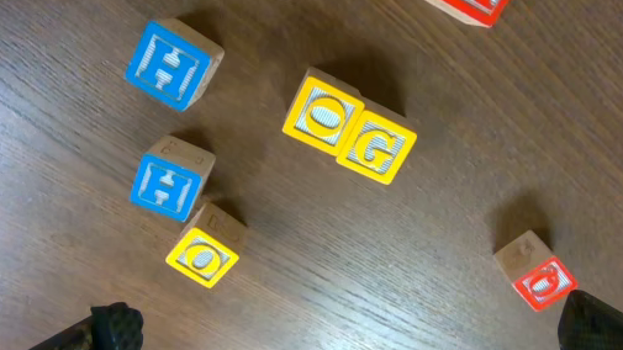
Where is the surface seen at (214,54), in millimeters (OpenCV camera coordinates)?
(-45, -56, 190)

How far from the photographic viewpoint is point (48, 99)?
8.84 inches

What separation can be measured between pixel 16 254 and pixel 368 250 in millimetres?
224

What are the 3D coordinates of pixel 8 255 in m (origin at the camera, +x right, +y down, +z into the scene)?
(-0.193, 0.052, 0.265)

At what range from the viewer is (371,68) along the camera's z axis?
21.2 centimetres

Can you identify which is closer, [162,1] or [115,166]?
[162,1]

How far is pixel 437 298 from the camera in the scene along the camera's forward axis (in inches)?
10.62

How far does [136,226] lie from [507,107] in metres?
0.231

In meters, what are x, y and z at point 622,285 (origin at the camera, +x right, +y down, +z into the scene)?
(0.218, 0.077, 0.263)

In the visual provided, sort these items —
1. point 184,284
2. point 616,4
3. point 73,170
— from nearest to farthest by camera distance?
point 616,4
point 73,170
point 184,284

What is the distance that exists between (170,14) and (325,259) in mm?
165

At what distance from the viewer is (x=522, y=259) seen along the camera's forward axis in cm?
23.5

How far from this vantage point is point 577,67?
0.208 metres

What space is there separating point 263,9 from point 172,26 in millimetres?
45

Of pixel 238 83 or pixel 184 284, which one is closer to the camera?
pixel 238 83

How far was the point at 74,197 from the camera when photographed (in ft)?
0.812

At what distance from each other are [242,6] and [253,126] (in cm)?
6.1

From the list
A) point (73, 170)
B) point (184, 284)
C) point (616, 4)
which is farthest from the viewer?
point (184, 284)

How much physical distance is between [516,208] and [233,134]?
0.177 meters

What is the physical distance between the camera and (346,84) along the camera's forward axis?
211 millimetres

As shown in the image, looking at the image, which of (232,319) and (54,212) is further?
(232,319)

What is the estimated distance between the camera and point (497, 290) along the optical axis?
0.266 metres

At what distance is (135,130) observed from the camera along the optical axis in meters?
0.230
